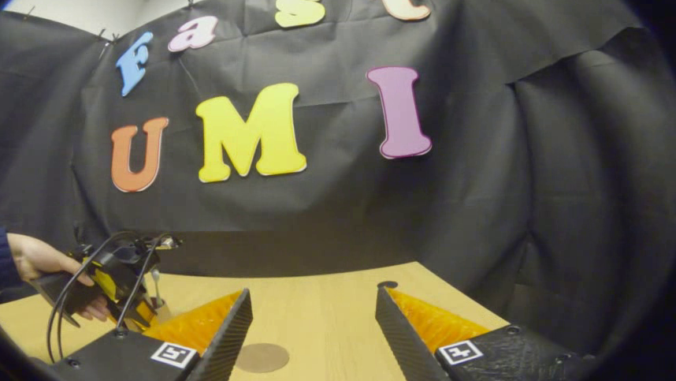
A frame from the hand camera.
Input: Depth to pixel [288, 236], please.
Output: Roughly 73.2 centimeters.
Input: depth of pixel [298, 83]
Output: Roughly 73.9 centimeters.
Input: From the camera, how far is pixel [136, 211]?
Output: Roughly 70.6 centimeters.
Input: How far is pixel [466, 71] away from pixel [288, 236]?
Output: Roughly 82.6 centimeters.
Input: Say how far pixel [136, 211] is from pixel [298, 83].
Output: Roughly 78.1 centimeters.
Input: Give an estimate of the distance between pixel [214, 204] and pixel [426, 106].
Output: Roughly 74.3 centimeters.
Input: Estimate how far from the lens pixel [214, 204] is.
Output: Roughly 73.1 centimeters.
